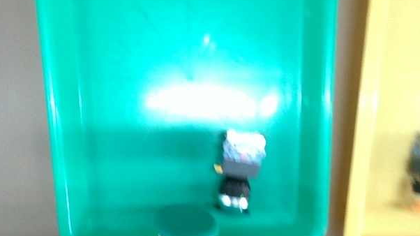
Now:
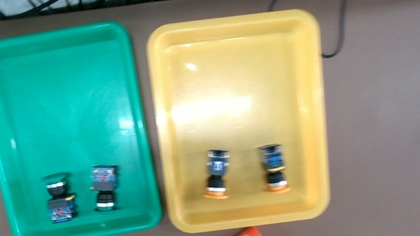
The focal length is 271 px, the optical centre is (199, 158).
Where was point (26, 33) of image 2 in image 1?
out of view
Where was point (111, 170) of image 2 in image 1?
[262, 144]
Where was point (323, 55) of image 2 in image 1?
out of view
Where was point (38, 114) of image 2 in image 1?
[134, 21]
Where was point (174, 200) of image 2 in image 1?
[356, 210]
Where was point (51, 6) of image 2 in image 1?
out of view
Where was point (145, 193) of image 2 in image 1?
[294, 190]
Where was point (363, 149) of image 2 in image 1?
out of view
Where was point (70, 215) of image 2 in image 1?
hidden
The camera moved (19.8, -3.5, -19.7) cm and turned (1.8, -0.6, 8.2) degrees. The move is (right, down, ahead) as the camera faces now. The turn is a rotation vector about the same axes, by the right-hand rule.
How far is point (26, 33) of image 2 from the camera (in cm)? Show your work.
Match in image 1: out of view, so can't triangulate
Estimated depth ≈ 43.7 cm
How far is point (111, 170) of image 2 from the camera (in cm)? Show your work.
Match in image 1: (262, 144)
Lens distortion: small
Corrected for the turn = (262, 144) rotated by (-1.8, 0.6, -8.2) degrees = (263, 143)
Shift in x = 263 − 111 = 152 px
Pixels from centre = 263 − 199 = 64 px
Depth = (focal length × move right − pixels from centre × move ahead) ÷ shift = (271 × 19.8 − 64 × (-19.7)) ÷ 152 = (5365.8 − (-1260.8)) ÷ 152 = 6626.6 ÷ 152 = 43.6 cm
